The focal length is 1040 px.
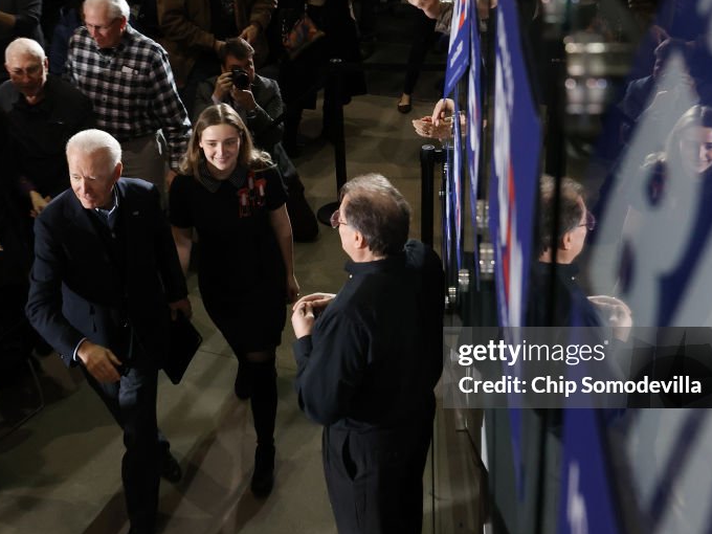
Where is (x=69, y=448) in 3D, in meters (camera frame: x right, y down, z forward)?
(-1.22, 0.78, 4.41)

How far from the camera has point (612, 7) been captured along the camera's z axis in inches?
34.9

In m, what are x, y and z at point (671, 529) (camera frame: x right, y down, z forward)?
(0.23, 0.19, 0.76)

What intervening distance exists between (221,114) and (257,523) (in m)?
1.54

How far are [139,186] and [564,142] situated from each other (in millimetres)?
2692

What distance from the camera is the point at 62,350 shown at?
3452 mm

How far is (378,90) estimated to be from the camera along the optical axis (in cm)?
854

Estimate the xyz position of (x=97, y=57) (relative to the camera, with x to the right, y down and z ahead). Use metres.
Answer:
(-1.19, -0.97, 4.75)

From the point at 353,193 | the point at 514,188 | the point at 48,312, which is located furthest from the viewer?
the point at 48,312

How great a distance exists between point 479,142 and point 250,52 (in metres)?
2.63

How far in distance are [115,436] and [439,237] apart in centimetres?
219

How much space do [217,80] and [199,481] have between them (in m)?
2.32

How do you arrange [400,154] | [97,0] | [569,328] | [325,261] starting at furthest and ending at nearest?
[400,154], [325,261], [97,0], [569,328]

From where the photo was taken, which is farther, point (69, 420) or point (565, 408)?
point (69, 420)

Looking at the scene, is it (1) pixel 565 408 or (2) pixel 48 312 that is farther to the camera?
(2) pixel 48 312

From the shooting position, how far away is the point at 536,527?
1.69m

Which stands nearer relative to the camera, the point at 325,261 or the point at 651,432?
the point at 651,432

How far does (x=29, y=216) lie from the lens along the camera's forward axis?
4578 millimetres

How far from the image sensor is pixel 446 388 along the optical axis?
14.2 feet

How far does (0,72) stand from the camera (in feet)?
19.9

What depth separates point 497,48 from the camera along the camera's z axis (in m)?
2.18

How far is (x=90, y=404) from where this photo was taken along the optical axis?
186 inches

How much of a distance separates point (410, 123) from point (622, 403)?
7.01 m
